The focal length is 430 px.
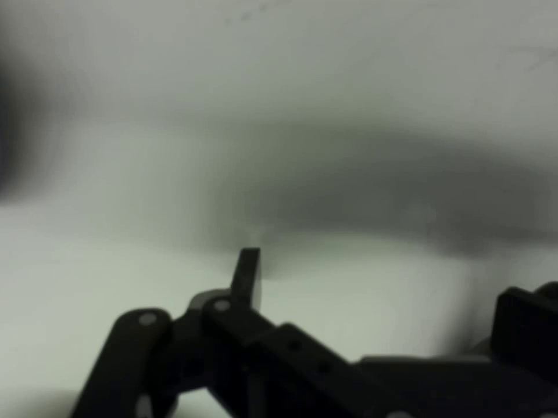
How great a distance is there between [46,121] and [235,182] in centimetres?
7.0

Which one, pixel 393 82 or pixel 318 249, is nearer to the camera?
pixel 393 82

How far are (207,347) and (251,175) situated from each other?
66mm

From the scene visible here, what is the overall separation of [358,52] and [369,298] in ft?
0.31

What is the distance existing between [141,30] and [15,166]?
0.233 ft

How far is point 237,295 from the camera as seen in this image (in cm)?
12.5

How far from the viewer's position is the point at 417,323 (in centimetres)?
17.5

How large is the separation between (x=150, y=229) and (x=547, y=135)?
0.15 metres

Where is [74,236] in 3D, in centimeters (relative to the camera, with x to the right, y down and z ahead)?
(-8.1, 1.1, 17.1)

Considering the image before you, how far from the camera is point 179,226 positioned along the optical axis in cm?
16.6

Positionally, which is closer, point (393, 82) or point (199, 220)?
point (393, 82)

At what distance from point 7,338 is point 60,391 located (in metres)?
0.04

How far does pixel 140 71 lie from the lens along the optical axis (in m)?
0.15

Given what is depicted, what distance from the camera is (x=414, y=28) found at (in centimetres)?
13.6

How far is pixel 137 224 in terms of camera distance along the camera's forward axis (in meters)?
0.17

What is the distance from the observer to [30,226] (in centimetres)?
17.0

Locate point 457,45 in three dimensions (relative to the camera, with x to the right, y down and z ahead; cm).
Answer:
(5.8, -5.3, 13.7)

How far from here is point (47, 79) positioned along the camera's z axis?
0.15 meters

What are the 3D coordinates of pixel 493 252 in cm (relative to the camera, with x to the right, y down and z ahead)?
(8.3, 1.7, 16.2)

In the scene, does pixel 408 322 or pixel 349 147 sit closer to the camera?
pixel 349 147

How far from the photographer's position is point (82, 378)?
197 millimetres
